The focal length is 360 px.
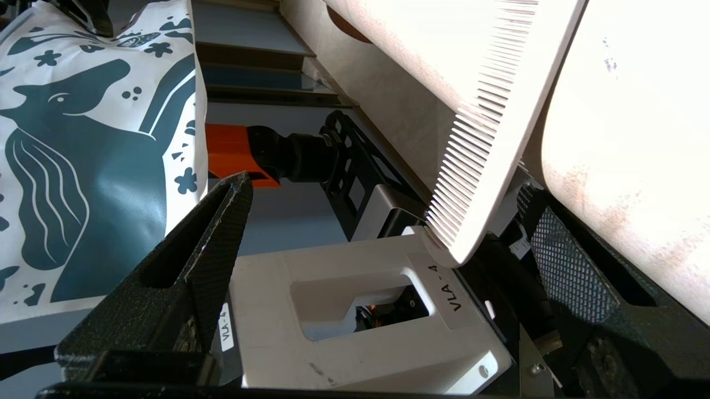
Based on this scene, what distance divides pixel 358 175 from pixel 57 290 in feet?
1.638

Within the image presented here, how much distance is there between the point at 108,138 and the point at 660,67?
23.2 centimetres

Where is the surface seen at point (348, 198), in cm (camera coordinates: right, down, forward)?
(-1.5, 0.1, 65.7)

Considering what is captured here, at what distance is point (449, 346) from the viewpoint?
0.356m

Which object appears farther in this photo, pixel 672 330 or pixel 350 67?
pixel 350 67

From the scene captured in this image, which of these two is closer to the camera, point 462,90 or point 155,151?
point 462,90

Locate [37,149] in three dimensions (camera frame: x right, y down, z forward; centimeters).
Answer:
(-16.1, -2.4, 18.0)

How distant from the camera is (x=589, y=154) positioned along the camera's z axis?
0.078 metres

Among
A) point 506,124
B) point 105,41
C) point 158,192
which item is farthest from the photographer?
point 105,41

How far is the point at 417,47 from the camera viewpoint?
129mm

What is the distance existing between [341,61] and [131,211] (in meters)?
1.971

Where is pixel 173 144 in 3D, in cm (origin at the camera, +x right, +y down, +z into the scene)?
(-10.2, -3.0, 20.0)

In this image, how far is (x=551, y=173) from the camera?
88 millimetres

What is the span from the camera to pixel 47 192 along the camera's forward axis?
0.568 ft

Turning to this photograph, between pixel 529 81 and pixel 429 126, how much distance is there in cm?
130.7

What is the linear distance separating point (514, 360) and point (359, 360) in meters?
0.177

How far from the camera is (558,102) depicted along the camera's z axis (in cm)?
8.3

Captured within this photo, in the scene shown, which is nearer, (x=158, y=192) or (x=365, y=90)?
(x=158, y=192)

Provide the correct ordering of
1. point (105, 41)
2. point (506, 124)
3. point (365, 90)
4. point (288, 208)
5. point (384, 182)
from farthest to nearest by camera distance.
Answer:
point (365, 90), point (288, 208), point (384, 182), point (105, 41), point (506, 124)

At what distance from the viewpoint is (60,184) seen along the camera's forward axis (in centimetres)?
17.7

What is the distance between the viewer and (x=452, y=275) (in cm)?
43.4

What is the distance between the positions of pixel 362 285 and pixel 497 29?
13.56 inches

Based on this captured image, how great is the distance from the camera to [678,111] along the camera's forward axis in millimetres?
64
